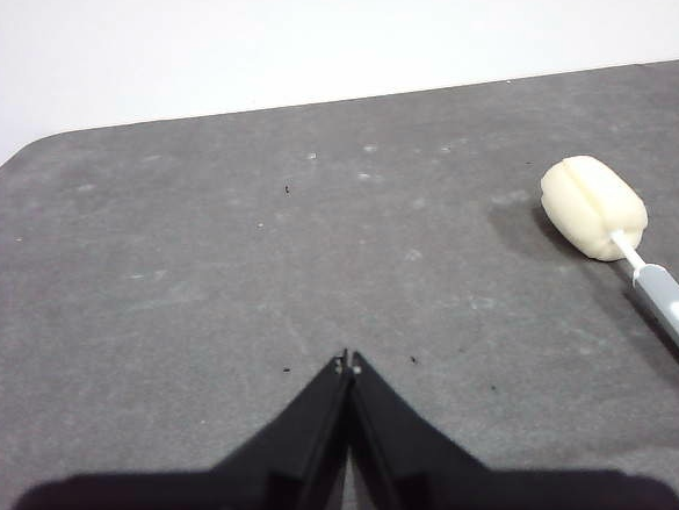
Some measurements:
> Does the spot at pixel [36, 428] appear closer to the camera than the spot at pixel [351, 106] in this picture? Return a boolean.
true
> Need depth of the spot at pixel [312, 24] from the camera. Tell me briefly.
67.5 cm or so.
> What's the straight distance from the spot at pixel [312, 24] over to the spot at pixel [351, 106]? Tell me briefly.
About 11.1 cm apart.
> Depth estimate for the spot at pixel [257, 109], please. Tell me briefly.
73.3 cm, roughly.
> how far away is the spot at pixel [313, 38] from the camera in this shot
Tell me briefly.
About 68.3 cm from the camera.
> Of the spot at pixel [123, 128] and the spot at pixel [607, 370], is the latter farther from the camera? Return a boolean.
false
